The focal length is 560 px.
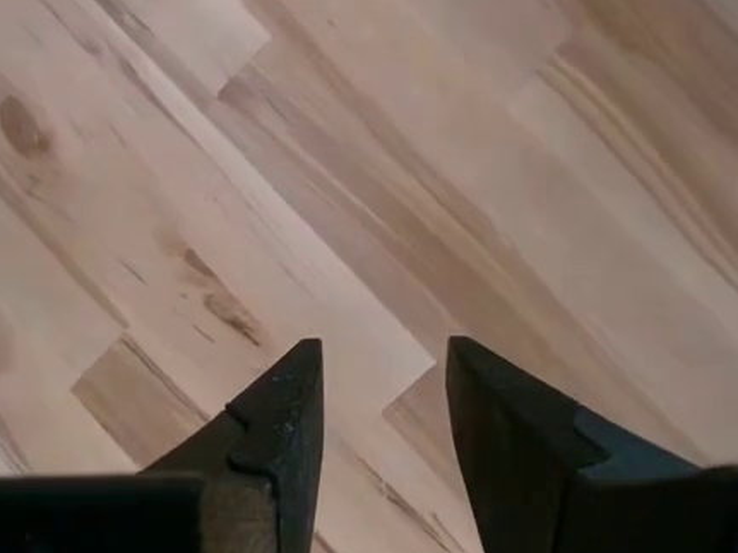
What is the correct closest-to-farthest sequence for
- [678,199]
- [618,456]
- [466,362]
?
[618,456] < [466,362] < [678,199]

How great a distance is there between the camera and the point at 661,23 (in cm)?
21.3

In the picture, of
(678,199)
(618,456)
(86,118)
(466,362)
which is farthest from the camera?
(86,118)

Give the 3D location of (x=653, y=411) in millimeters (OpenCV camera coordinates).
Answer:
(109, 52, 221)

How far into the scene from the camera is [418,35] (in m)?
0.222

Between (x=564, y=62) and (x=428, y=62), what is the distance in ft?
0.170

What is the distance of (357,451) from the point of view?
0.234 m

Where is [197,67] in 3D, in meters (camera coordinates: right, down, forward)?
(-0.074, -0.090, 0.232)

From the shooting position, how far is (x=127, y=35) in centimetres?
23.5

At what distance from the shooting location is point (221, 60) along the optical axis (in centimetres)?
23.1

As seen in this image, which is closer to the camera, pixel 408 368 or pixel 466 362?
pixel 466 362

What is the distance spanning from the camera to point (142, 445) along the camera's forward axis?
0.244 meters

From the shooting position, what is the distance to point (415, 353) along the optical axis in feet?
0.752

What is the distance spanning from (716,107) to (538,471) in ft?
0.652

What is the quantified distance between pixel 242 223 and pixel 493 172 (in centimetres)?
10.6

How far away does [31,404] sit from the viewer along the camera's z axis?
0.818ft

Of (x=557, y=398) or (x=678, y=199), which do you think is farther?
(x=678, y=199)

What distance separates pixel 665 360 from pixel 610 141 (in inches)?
3.41

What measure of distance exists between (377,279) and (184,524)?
7.70 inches

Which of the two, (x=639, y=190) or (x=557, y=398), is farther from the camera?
(x=639, y=190)

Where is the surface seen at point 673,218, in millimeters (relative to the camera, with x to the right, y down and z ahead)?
(115, -22, 216)

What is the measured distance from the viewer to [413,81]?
0.223 metres

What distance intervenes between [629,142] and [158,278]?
0.656 feet
